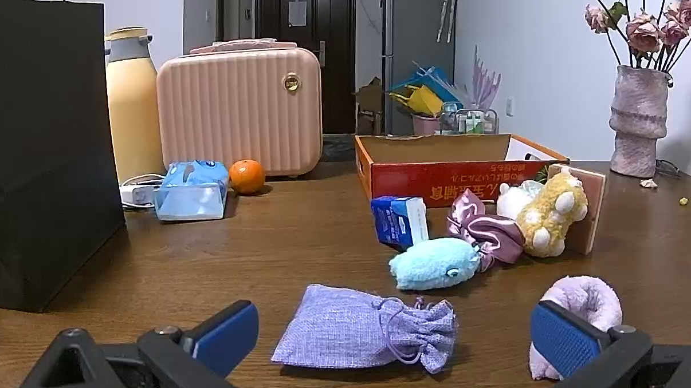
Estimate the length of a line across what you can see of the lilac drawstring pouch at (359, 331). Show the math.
Actual size ≈ 12.9 cm
Opposite edges: (288, 323), (455, 344)
Size in pixels = √((455 - 288)² + (344 - 323)²) = 168 px
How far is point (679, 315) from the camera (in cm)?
35.7
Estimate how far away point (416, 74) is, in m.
3.04
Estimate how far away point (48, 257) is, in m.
0.35
